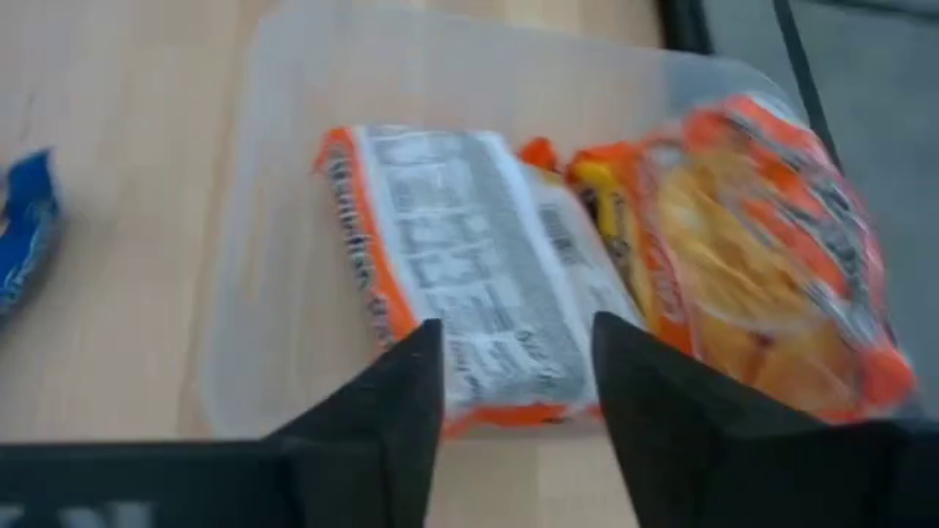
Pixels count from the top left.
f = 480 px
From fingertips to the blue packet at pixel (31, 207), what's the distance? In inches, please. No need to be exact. The fingertips are 7 inches from the blue packet at pixel (31, 207).
